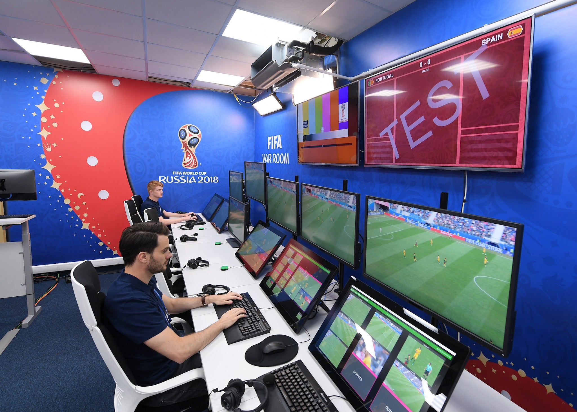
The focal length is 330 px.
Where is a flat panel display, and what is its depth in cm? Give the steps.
Pixel: (454, 105)
Edges: (364, 147), (530, 70)
Size in the image = sqrt((530 - 364)**2 + (147 - 70)**2) = 183 px
Actual size ~ 83.8 cm
Distance from the camera = focal length * actual size / size in the image = 330 * 83.8 / 183 = 151.1 cm
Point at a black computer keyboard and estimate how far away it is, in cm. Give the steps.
Pixel: (246, 323)
Edges: (214, 305), (268, 333)
Size in the image = sqrt((268 - 214)**2 + (333 - 305)**2) = 61 px
Actual size ~ 29.2 cm
Distance from the camera = focal length * actual size / size in the image = 330 * 29.2 / 61 = 158.0 cm
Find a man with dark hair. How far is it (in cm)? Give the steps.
Pixel: (153, 317)
Edges: (132, 225), (182, 400)
Size in the image = sqrt((182 - 132)**2 + (400 - 225)**2) = 182 px
Actual size ~ 80.8 cm
Distance from the camera = focal length * actual size / size in the image = 330 * 80.8 / 182 = 146.5 cm
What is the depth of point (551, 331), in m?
1.282
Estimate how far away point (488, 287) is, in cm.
102.9
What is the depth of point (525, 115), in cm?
128.2
